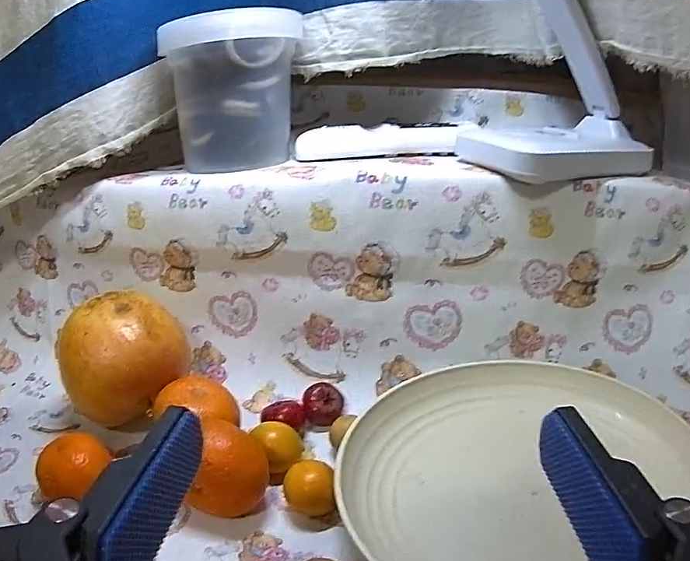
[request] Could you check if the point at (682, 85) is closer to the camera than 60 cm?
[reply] Yes
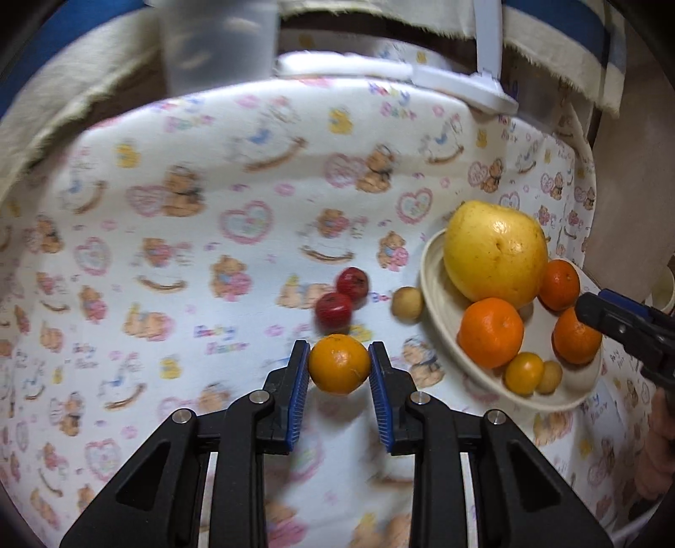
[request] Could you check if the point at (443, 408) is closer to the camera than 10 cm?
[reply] Yes
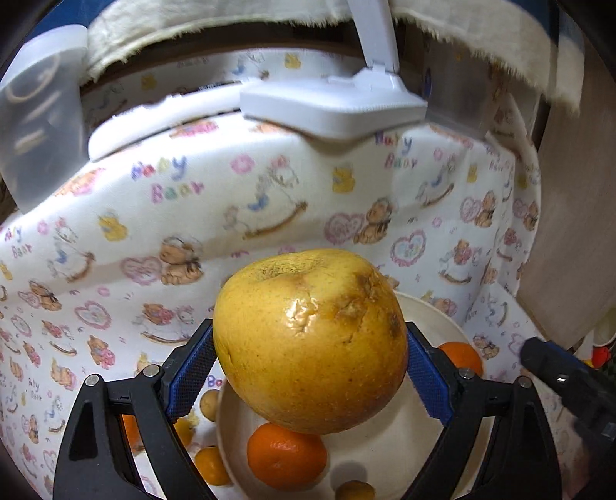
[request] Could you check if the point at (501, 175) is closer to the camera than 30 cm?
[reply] Yes
